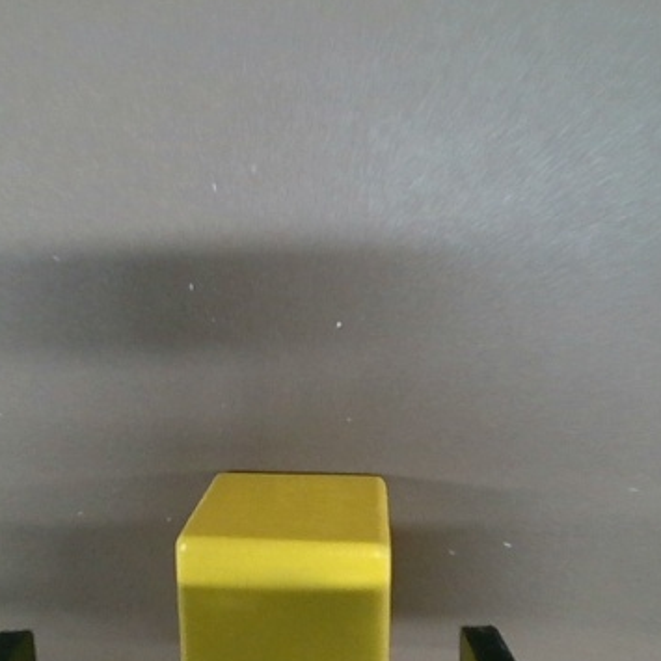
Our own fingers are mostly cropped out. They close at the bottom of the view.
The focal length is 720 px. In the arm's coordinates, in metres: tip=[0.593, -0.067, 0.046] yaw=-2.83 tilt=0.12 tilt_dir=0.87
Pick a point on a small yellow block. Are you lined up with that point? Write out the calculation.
Small yellow block: pixel (282, 552)
Where the gripper would land: (258, 615)
Offset right in the picture ~ 0.006 m
Offset up in the picture ~ 0.016 m
Picture right, in the arm's axes = (cos(yaw), sin(yaw)) = (cos(-2.83), sin(-2.83)) = (-0.952, -0.307)
Picture up, in the arm's axes = (-sin(yaw), cos(yaw)) = (0.307, -0.952)
Move = offset right * picture right + offset up * picture up = 0.006 * (-0.952, -0.307) + 0.016 * (0.307, -0.952) = (-0.001, -0.017) m
Target = tip + move = (0.593, -0.067) + (-0.001, -0.017) = (0.592, -0.084) m
Length of the move = sqrt((-0.001)**2 + (-0.017)**2) = 0.017 m
Lined up (within 0.02 m)? 0.017 < 0.02, so yes
